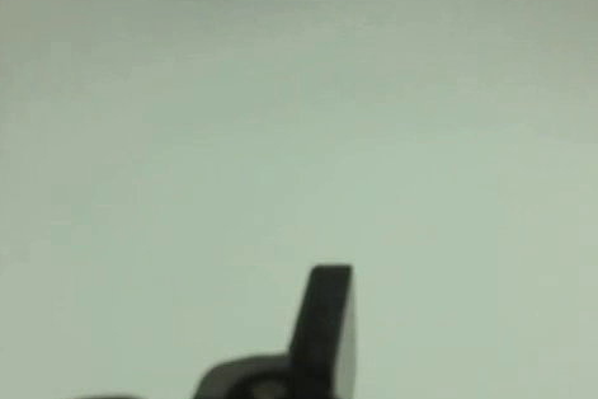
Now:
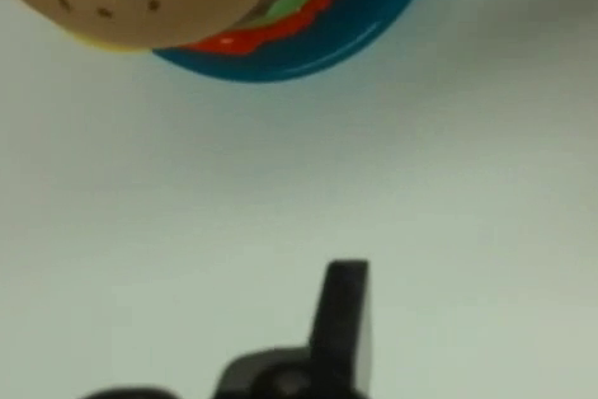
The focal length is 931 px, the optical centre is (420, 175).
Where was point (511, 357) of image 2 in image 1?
[511, 105]
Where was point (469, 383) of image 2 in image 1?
[471, 131]
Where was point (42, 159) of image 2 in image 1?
out of view
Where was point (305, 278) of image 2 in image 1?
[320, 30]
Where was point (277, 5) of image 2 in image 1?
out of view
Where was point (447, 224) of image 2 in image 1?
out of view
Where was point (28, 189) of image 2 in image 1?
out of view
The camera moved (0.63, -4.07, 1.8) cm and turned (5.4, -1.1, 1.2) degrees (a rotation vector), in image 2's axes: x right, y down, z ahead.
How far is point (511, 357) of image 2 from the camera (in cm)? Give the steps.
In image 1: (511, 105)
Lens distortion: small
With the camera's turn undone = (511, 105) rotated by (-5.4, 1.1, -1.2) degrees = (528, 191)
Shift in y = 191 − 357 = -166 px
Pixels from centre = 191 − 175 = 16 px
Depth = (focal length × move down − pixels from centre × move ahead) / shift = (931 × (-4.07) − 16 × 1.8) / (-166) = (-3789.17 − 28.8) / (-166) = -3817.97 / (-166) = 23.0 cm
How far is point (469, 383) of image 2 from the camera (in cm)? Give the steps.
In image 1: (471, 131)
Lens distortion: small
With the camera's turn undone = (471, 131) rotated by (-5.4, 1.1, -1.2) degrees = (489, 218)
Shift in y = 218 − 383 = -165 px
Pixels from centre = 218 − 175 = 43 px
Depth = (focal length × move down − pixels from centre × move ahead) / shift = (931 × (-4.07) − 43 × 1.8) / (-165) = (-3789.17 − 77.4) / (-165) = -3866.57 / (-165) = 23.4 cm
